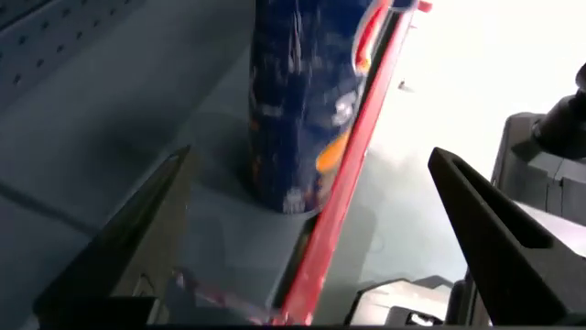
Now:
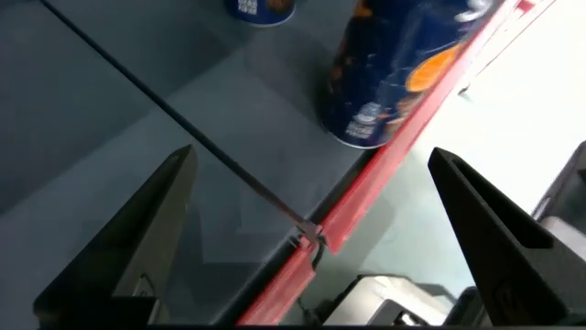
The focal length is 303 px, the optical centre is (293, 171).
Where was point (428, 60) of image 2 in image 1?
[328, 146]
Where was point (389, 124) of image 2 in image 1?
[319, 193]
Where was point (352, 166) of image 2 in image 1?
[300, 234]
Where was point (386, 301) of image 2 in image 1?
[392, 308]
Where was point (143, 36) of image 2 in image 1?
[65, 168]
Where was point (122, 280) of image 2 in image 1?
on the gripper
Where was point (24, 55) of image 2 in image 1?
out of view
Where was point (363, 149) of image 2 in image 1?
[304, 218]
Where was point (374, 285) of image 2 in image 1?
[377, 296]
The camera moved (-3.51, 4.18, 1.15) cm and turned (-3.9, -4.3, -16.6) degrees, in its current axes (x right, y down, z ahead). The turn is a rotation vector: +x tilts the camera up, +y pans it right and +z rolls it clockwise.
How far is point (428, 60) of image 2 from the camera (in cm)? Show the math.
Match in image 1: (328, 146)
Lens distortion: small
Corrected for the turn = (328, 146) rotated by (3.9, 4.3, 16.6) degrees = (360, 140)
Disparity in y = 140 - 60 = 80 px
Pixels from centre = 140 - 171 = -31 px
Depth = (focal length × move down - pixels from centre × move ahead) / disparity = (303 × 4.18 - (-31) × 1.15) / 80 = (1266.54 - (-35.65)) / 80 = 1302.19 / 80 = 16.3 cm
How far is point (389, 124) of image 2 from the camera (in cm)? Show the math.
Match in image 1: (319, 193)
Lens distortion: small
Corrected for the turn = (319, 193) rotated by (3.9, 4.3, 16.6) degrees = (337, 183)
Disparity in y = 183 - 124 = 59 px
Pixels from centre = 183 - 171 = 12 px
Depth = (focal length × move down - pixels from centre × move ahead) / disparity = (303 × 4.18 - 12 × 1.15) / 59 = (1266.54 - 13.8) / 59 = 1252.74 / 59 = 21.2 cm
